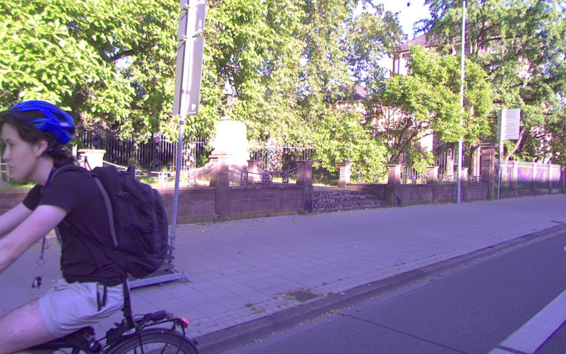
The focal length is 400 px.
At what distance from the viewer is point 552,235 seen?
10.3 meters

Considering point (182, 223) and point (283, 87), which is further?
point (283, 87)

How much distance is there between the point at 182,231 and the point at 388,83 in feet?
44.6

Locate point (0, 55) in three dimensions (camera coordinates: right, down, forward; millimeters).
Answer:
(-3689, -1516, 5005)

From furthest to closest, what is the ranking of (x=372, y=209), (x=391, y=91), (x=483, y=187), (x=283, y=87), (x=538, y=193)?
1. (x=283, y=87)
2. (x=538, y=193)
3. (x=483, y=187)
4. (x=391, y=91)
5. (x=372, y=209)

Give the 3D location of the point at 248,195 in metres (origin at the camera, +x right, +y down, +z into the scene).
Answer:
(-0.86, 0.45, 10.01)

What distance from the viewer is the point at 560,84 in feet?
87.1

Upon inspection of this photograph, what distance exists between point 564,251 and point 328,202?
6180 millimetres

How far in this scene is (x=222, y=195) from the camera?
9353 mm

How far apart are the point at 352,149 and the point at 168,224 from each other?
12060 mm

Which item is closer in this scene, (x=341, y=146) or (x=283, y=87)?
(x=341, y=146)

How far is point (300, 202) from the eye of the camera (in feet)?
37.0

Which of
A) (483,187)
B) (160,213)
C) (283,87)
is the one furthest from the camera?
(283,87)

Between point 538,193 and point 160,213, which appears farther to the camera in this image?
point 538,193

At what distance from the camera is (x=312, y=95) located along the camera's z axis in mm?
38473

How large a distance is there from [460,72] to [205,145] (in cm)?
1386

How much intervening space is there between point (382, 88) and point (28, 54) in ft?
54.0

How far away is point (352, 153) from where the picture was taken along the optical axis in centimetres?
1826

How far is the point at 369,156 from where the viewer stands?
18.2m

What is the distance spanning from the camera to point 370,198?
14.9m

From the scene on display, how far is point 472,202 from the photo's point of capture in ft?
57.5

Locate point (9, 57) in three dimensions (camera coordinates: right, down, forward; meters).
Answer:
(-3.67, -1.54, 5.16)

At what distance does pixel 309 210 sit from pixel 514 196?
1626 cm
